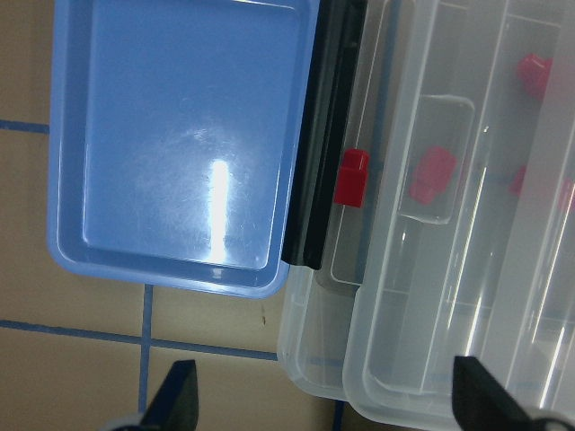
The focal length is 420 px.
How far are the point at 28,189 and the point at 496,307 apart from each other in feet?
1.79

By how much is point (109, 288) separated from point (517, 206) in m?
0.47

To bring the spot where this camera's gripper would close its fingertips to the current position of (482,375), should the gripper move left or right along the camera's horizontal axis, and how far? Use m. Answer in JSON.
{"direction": "right", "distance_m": 0.047}

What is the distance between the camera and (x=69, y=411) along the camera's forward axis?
1.703 ft

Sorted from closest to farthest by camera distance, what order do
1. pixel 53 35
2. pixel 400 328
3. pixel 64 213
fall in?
1. pixel 53 35
2. pixel 64 213
3. pixel 400 328

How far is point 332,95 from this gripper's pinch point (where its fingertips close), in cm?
17.1

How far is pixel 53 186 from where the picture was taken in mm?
438

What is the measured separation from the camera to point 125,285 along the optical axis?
48.5 centimetres

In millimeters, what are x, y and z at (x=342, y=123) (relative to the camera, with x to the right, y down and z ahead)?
(34, -60, 266)

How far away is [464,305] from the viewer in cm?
47.3

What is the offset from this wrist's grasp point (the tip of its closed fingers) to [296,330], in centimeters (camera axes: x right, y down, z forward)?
(-0.8, 2.6, 14.7)

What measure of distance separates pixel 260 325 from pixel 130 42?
34.1 centimetres

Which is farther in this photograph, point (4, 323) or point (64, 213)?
point (4, 323)

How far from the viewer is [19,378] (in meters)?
0.51

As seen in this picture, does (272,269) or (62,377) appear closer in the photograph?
(272,269)

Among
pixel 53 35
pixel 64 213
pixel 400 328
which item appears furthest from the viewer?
pixel 400 328

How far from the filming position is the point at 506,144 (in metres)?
0.44

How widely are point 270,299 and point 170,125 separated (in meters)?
0.22

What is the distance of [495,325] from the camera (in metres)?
0.47

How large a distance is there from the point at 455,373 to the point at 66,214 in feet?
1.43

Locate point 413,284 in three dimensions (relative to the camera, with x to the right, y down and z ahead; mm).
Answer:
(140, 76, 470)

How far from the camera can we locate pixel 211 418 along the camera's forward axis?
0.51 m

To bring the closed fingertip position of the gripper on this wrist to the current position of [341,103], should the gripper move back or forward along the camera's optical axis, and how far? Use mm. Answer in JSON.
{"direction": "forward", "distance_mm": 104}

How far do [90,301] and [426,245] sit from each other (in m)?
0.39

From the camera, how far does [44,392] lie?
0.52 metres

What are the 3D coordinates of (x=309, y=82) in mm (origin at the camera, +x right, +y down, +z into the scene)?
(13, -87, 269)
